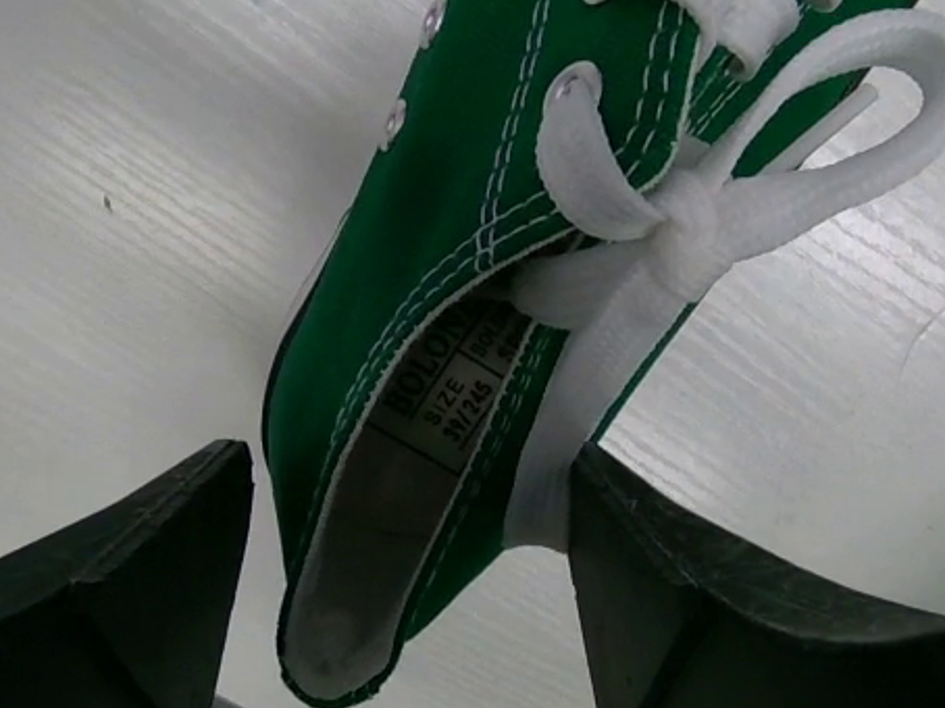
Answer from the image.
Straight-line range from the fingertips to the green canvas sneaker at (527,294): 1.8 in.
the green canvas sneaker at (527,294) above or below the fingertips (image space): Above.
